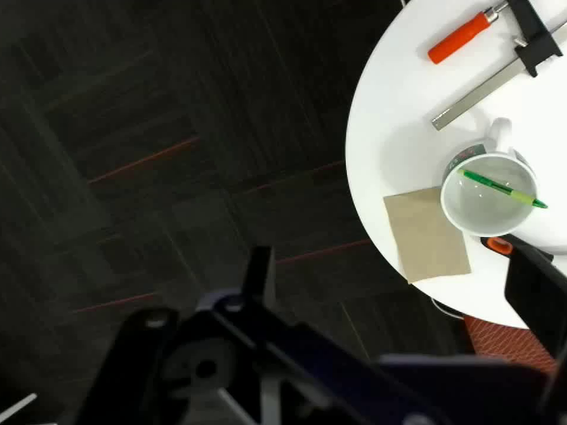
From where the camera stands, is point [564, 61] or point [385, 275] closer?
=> Point [564, 61].
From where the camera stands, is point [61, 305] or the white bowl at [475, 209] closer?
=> The white bowl at [475, 209].
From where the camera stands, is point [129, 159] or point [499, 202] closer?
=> Point [499, 202].
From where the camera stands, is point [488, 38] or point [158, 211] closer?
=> Point [488, 38].
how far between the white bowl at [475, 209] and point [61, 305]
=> 223.3 cm.
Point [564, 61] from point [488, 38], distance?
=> 10.0 cm.
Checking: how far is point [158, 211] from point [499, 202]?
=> 144.2 cm.
